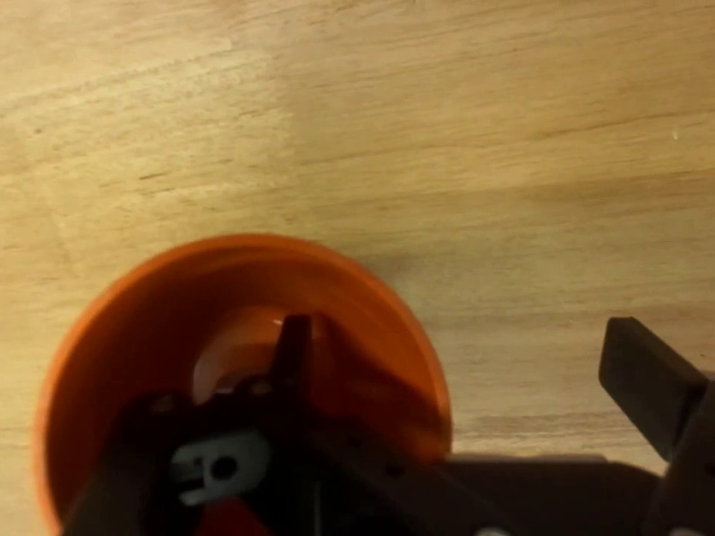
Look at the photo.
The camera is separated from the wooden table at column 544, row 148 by 184 millimetres.
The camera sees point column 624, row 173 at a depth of 183 millimetres.
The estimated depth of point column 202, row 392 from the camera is 208 millimetres.
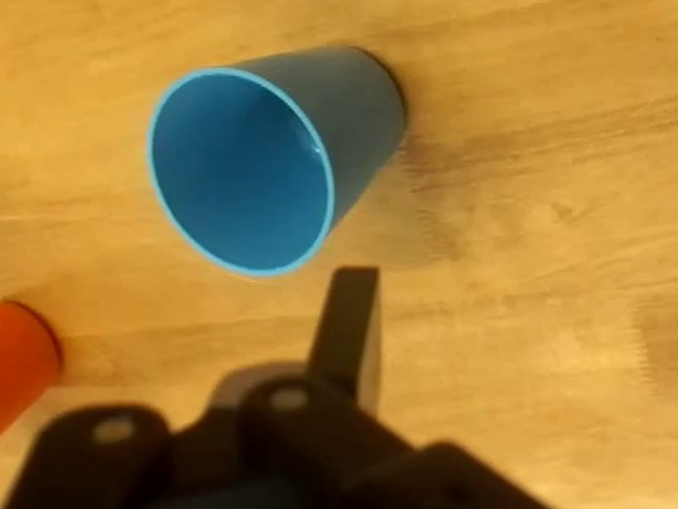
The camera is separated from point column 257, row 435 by 114 millimetres.
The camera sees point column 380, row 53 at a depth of 399 millimetres.
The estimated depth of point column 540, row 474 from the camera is 449 millimetres.
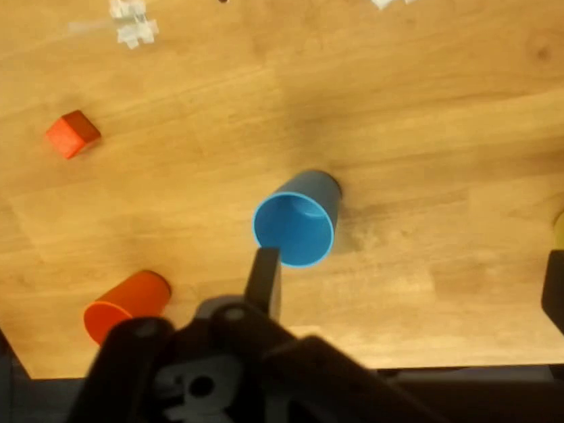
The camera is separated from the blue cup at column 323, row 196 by 446 millimetres.
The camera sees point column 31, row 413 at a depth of 2212 millimetres.
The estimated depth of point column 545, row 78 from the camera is 401 millimetres.
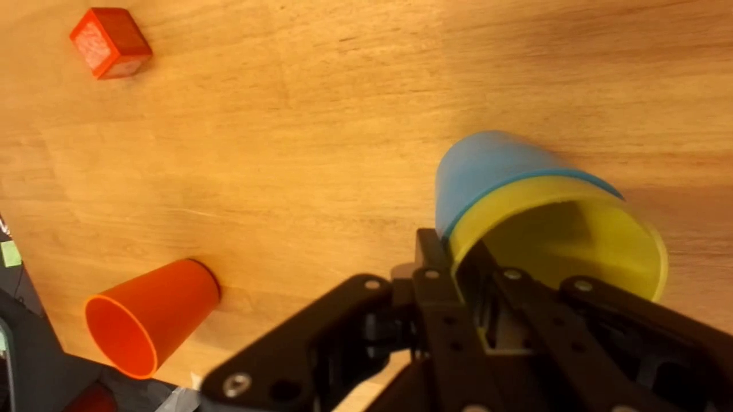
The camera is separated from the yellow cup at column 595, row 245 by 168 millimetres.
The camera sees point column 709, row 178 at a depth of 204 millimetres.
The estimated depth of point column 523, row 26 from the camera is 213 millimetres.
